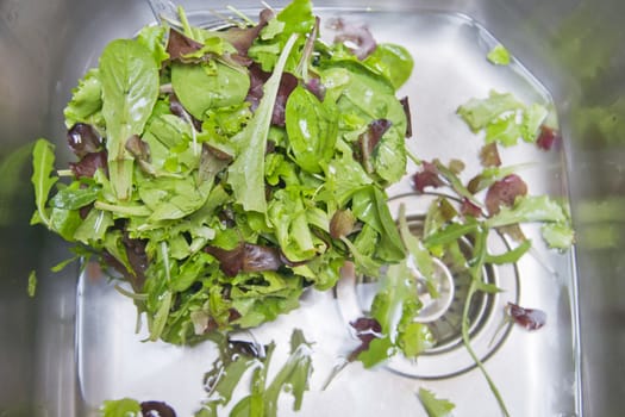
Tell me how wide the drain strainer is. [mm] 110mm
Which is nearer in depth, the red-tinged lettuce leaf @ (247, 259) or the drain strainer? the red-tinged lettuce leaf
